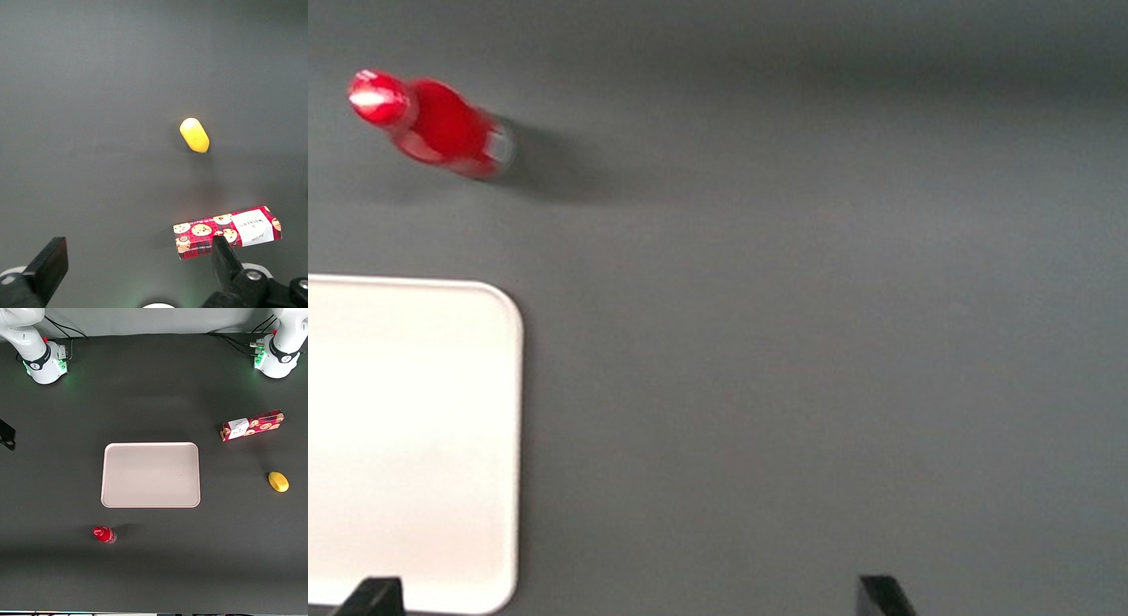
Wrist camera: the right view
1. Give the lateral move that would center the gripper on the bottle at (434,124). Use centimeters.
13.4 cm to the left
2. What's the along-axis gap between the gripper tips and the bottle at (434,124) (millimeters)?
approximately 323 mm
